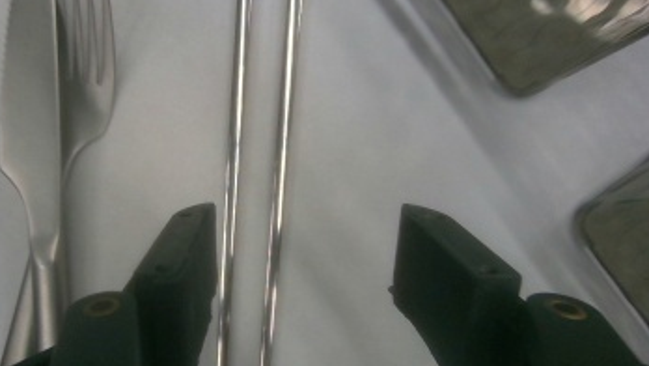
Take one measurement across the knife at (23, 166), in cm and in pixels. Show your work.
Real size ≈ 2.0 cm
Endpoints: (0, 166), (58, 166)
Size in pixels = 58 - 0 = 58 px
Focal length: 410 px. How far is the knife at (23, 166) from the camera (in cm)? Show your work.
Depth = focal length · real size / size in pixels = 410 · 2.0 / 58 = 14.1 cm
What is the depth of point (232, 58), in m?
0.167
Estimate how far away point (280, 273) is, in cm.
16.1
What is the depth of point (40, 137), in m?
0.144
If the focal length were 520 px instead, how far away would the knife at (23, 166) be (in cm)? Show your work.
Depth = focal length · real size / size in pixels = 520 · 2.0 / 58 = 17.9 cm
